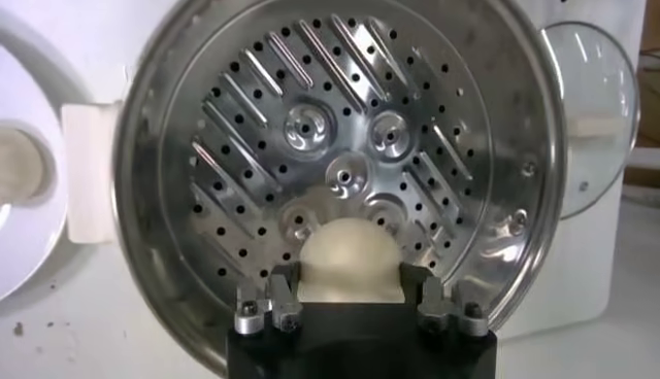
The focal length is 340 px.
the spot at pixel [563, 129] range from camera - 243 mm
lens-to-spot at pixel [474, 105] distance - 297 mm
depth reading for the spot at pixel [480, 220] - 312 mm
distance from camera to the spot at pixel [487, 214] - 307 mm
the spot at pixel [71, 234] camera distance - 195 mm
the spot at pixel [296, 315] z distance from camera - 147 mm
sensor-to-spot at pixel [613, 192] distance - 548 mm
